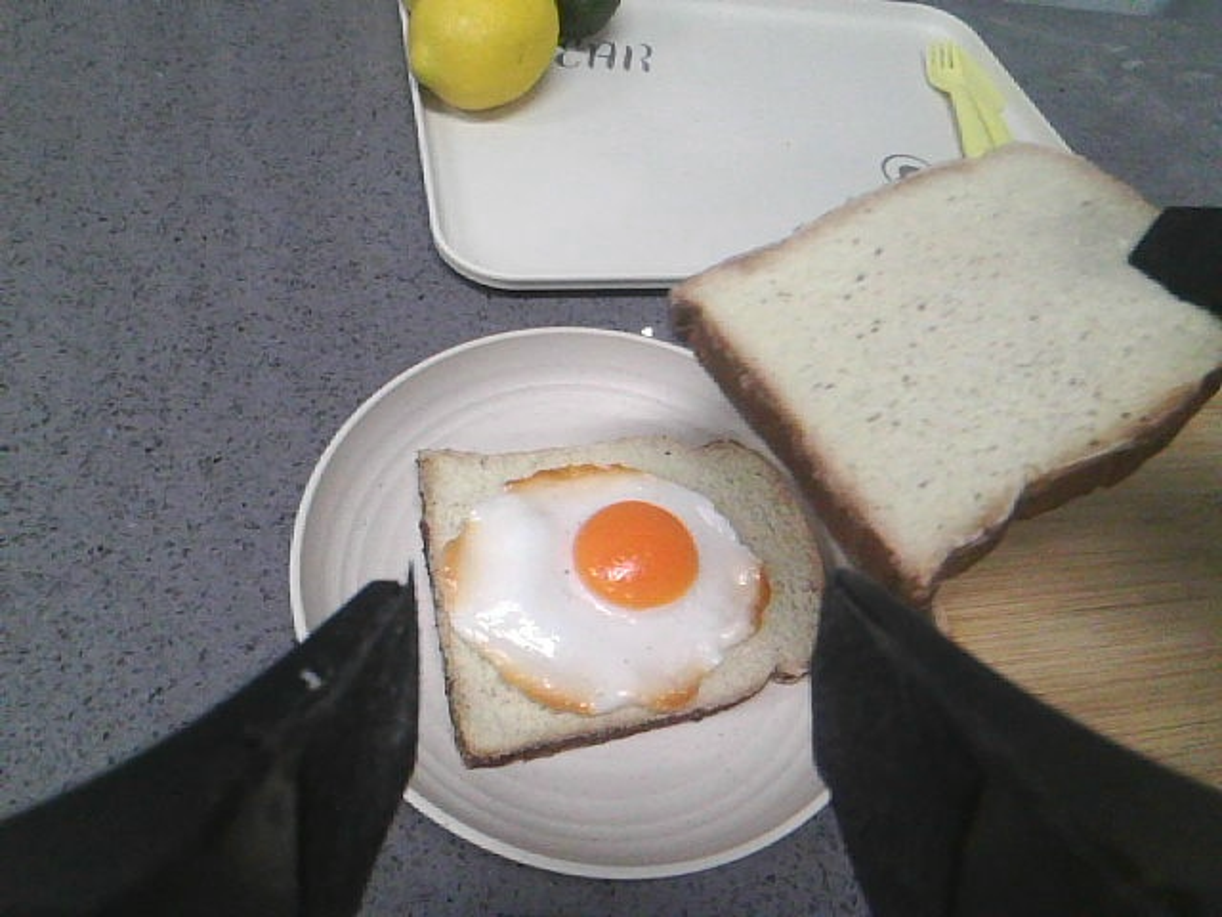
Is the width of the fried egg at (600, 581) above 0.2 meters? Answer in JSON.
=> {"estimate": false}
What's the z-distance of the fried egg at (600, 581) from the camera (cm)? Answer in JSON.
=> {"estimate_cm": 29.9}
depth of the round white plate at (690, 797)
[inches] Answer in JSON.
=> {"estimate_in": 11.2}
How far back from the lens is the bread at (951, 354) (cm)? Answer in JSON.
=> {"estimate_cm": 24.8}
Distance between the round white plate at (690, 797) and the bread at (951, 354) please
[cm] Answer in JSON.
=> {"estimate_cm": 15.1}
